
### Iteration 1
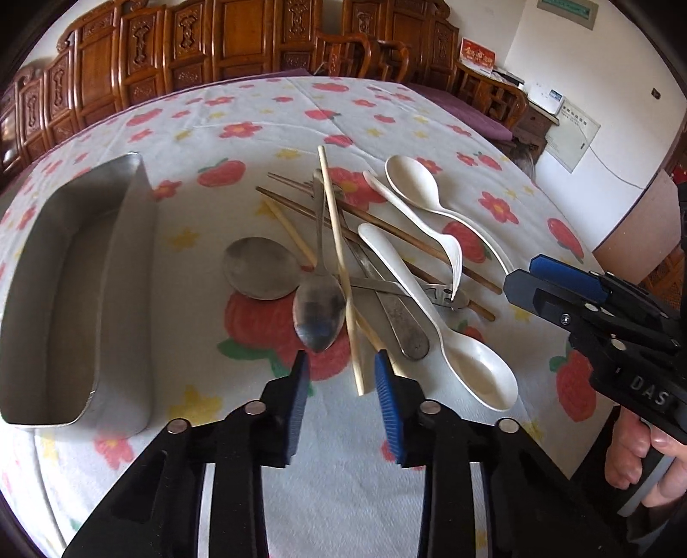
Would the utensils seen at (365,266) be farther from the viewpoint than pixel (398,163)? No
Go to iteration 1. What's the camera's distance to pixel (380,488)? Approximately 10.9 cm

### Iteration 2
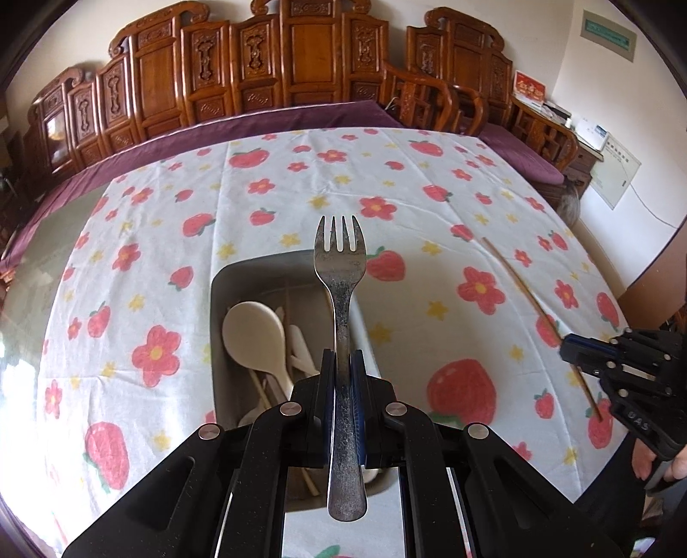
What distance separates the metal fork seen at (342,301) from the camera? Approximately 12.9 cm

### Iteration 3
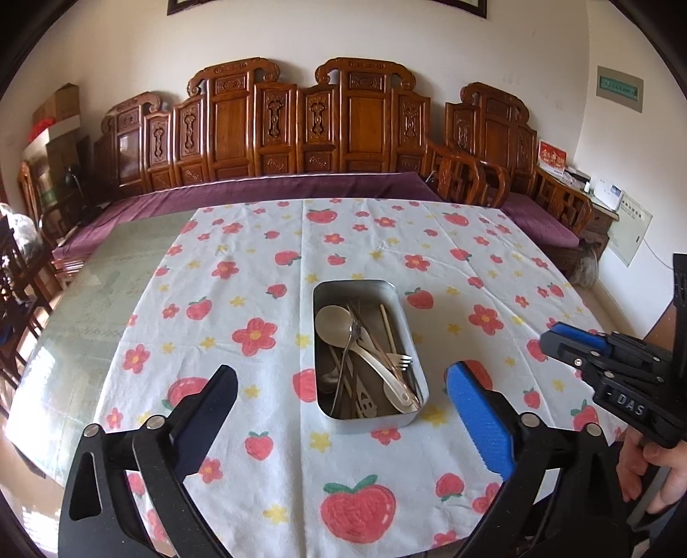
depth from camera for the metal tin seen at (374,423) Approximately 25.4 cm
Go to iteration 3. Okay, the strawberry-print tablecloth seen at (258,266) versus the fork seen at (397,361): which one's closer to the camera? The fork
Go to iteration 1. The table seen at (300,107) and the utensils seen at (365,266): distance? Approximately 32.1 cm
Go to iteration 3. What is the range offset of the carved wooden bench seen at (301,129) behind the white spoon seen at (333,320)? Approximately 78.0 cm
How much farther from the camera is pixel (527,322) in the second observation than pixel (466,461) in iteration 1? 22.4 cm
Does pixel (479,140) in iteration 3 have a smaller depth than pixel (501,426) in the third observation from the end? No
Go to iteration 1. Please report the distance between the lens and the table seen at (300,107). Approximately 33.5 cm
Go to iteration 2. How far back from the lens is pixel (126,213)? Approximately 35.1 cm
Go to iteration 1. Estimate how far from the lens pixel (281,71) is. Approximately 82.7 cm
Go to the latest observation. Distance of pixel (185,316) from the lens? Approximately 39.3 cm
